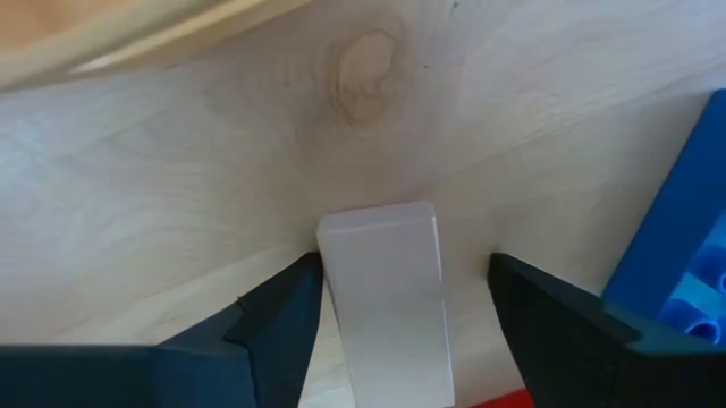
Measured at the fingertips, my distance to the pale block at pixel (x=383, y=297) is 1.3 centimeters.
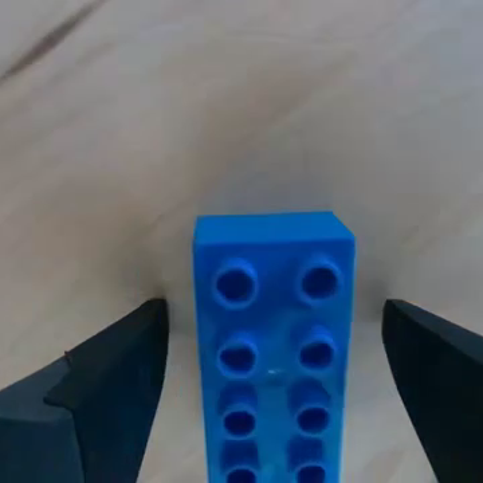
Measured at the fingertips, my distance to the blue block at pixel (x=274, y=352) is 1.8 centimeters.
